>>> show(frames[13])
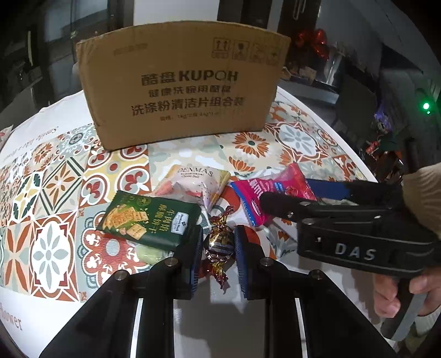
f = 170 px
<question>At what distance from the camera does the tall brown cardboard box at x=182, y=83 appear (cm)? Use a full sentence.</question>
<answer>From the viewpoint of this photo, the tall brown cardboard box at x=182, y=83 is 14.9 centimeters away.</answer>
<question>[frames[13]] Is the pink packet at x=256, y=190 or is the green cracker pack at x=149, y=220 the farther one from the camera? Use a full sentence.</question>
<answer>Between the green cracker pack at x=149, y=220 and the pink packet at x=256, y=190, the one that lies farther from the camera is the pink packet.</answer>
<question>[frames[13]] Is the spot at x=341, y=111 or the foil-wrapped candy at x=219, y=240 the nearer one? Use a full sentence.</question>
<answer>Of the spot at x=341, y=111 and the foil-wrapped candy at x=219, y=240, the shallower in depth is the foil-wrapped candy at x=219, y=240.</answer>
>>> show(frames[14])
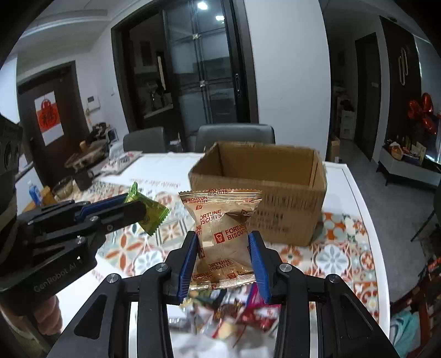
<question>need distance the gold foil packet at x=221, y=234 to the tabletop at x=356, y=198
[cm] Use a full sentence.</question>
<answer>As the crow flies, the gold foil packet at x=221, y=234 to the tabletop at x=356, y=198 is 47.5 centimeters.</answer>
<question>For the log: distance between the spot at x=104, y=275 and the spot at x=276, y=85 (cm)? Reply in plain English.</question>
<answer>Straight-line distance, the spot at x=104, y=275 to the spot at x=276, y=85: 143.9 centimeters.</answer>
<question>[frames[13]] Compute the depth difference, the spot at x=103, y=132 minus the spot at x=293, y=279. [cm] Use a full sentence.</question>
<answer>Subtracting the depth of the spot at x=293, y=279 from that of the spot at x=103, y=132 gives 9.4 centimeters.</answer>
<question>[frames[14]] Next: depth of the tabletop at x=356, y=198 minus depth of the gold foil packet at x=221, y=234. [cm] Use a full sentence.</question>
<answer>From the viewpoint, the tabletop at x=356, y=198 is farther than the gold foil packet at x=221, y=234 by approximately 27.5 centimeters.</answer>
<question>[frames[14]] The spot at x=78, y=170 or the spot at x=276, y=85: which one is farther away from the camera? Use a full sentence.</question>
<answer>Of the spot at x=78, y=170 and the spot at x=276, y=85, the camera is farther from the spot at x=276, y=85.</answer>
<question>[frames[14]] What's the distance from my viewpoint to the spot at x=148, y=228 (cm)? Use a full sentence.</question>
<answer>The camera depth at the spot at x=148, y=228 is 13.6 centimeters.</answer>
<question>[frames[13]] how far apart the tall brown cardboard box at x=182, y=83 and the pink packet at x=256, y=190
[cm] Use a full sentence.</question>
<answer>The Euclidean distance from the tall brown cardboard box at x=182, y=83 to the pink packet at x=256, y=190 measures 13.2 centimeters.</answer>
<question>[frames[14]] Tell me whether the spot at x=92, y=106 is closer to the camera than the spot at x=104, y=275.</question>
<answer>no</answer>
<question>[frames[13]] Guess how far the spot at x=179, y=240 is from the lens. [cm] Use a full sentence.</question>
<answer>The camera sees the spot at x=179, y=240 at a depth of 11.6 centimeters.</answer>
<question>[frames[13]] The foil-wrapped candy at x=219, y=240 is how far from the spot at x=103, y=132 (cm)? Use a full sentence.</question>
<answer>Between the spot at x=103, y=132 and the foil-wrapped candy at x=219, y=240, the distance is 17.7 centimeters.</answer>
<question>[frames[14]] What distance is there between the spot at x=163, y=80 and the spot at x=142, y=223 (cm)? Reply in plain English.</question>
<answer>Straight-line distance, the spot at x=163, y=80 to the spot at x=142, y=223: 381.4 centimeters.</answer>
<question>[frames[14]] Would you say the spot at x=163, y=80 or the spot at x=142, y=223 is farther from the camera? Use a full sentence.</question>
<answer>Of the spot at x=163, y=80 and the spot at x=142, y=223, the one farther from the camera is the spot at x=163, y=80.</answer>
